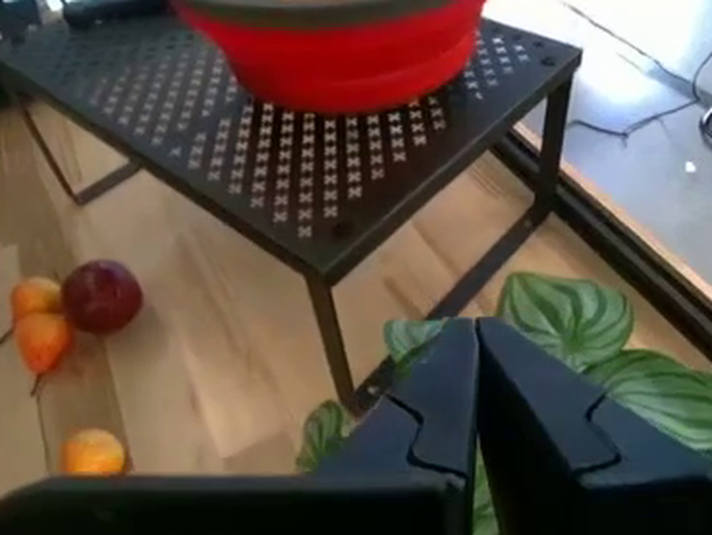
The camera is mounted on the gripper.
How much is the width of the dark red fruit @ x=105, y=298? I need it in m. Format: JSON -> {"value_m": 0.05}
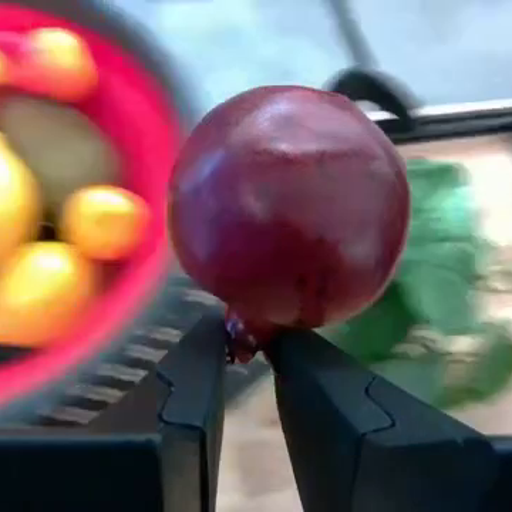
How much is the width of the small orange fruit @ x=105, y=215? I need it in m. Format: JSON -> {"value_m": 0.04}
